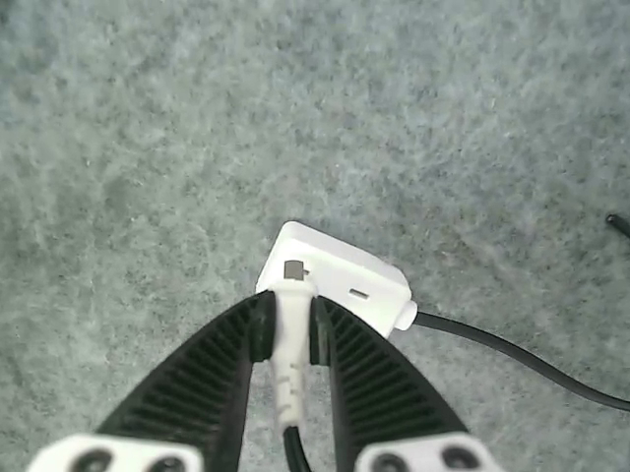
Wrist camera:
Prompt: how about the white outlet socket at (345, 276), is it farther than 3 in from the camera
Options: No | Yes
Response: Yes

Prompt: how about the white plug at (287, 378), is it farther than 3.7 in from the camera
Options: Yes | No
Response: Yes

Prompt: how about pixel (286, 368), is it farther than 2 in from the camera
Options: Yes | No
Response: Yes

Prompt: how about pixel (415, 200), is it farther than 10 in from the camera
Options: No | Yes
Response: No

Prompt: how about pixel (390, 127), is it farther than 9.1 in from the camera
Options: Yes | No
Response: No

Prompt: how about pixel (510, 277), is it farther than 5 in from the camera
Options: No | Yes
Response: Yes

